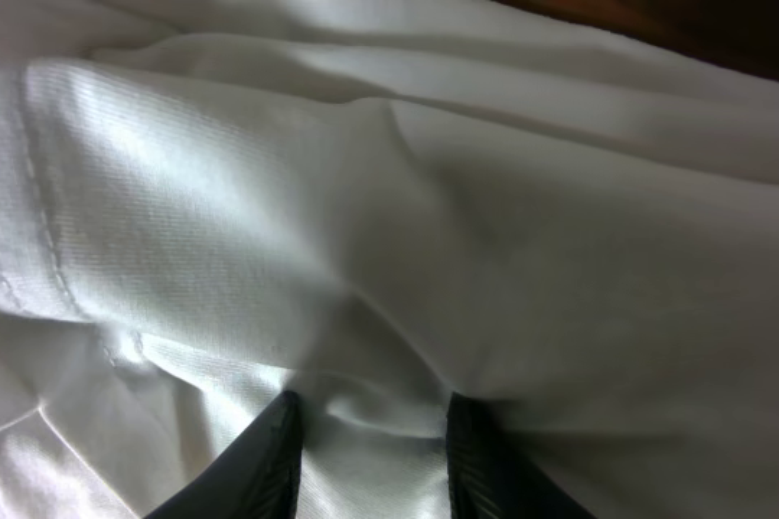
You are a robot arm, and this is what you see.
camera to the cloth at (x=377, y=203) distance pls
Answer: 9 cm
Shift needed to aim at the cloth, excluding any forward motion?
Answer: right by 0 cm, up by 4 cm
